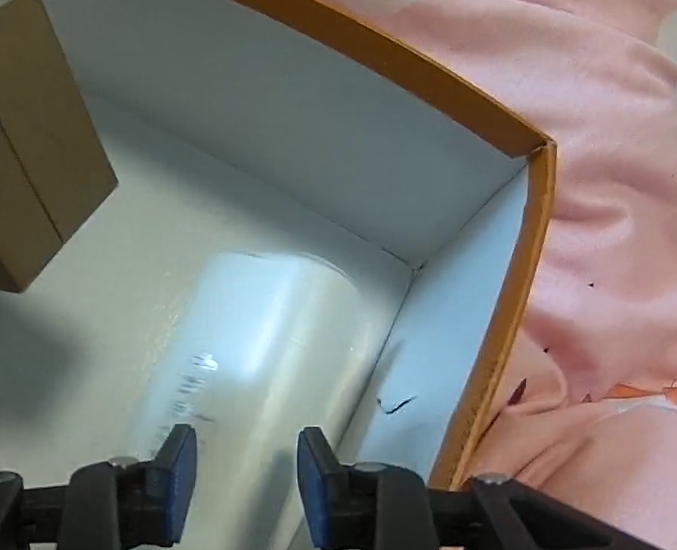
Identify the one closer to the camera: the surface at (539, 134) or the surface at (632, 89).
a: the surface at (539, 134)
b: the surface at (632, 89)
a: the surface at (539, 134)
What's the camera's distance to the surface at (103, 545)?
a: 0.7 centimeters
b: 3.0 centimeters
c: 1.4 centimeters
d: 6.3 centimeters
d: 6.3 centimeters
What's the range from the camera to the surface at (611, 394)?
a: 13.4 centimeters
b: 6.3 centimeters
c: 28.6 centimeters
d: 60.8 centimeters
c: 28.6 centimeters
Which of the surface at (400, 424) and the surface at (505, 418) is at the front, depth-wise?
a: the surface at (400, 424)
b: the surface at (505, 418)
a: the surface at (400, 424)
